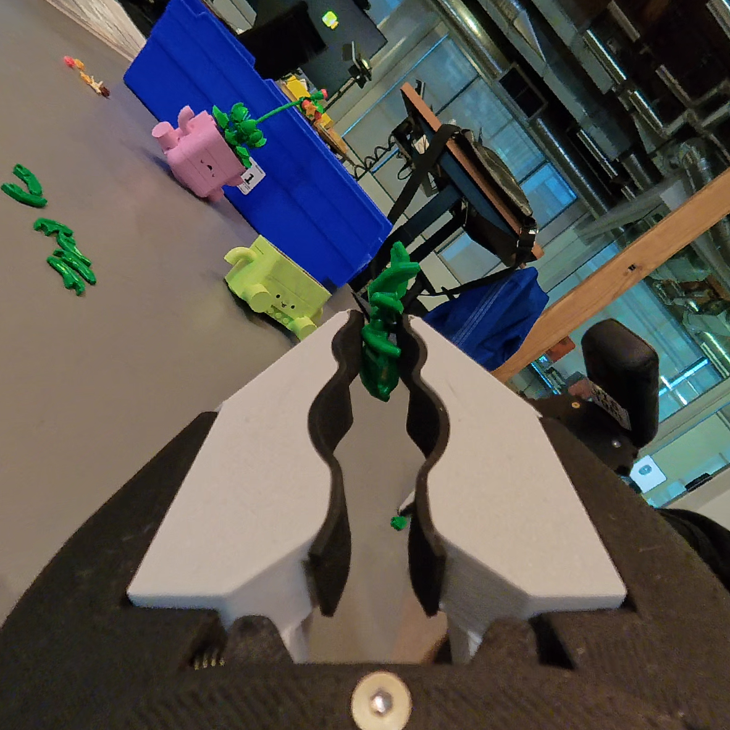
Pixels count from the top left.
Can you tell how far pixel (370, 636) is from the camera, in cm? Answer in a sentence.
The camera is 22 cm from pixel (370, 636).
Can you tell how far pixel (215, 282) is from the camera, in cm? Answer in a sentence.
The camera is 34 cm from pixel (215, 282).
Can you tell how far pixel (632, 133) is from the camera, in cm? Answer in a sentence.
The camera is 471 cm from pixel (632, 133).
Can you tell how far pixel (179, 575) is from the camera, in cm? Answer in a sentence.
The camera is 7 cm from pixel (179, 575).
